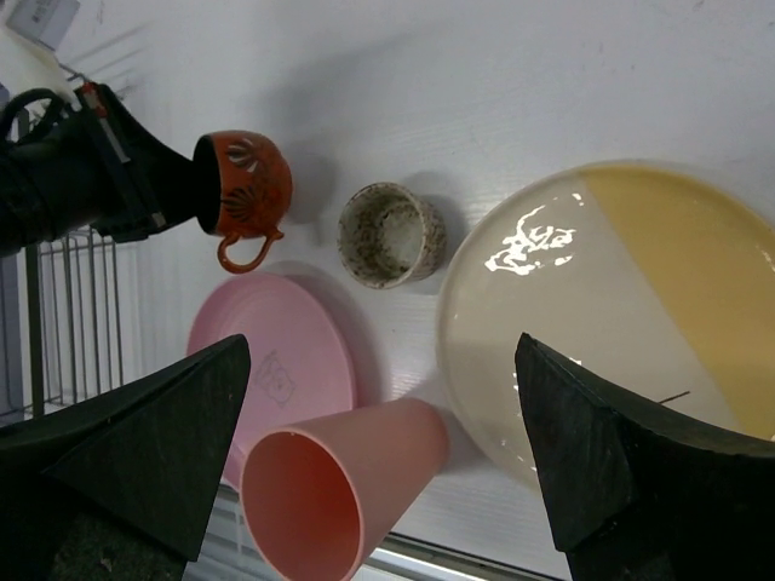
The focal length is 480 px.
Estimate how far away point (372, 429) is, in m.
0.275
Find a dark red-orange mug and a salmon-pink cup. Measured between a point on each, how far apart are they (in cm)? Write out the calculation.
Dark red-orange mug: at (244, 170), depth ≈ 33.4 cm
Salmon-pink cup: at (329, 483), depth ≈ 30.7 cm
Gap in the image plane ≈ 21.9 cm
Depth gap = 33.4 − 30.7 = 2.7 cm
Straight-line distance = √(gap in the image plane² + depth gap²) = √(21.9² + 2.7²) = 22.1 cm
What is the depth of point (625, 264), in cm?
27.6
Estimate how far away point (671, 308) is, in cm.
26.4
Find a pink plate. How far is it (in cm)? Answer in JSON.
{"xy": [303, 380], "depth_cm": 40.8}
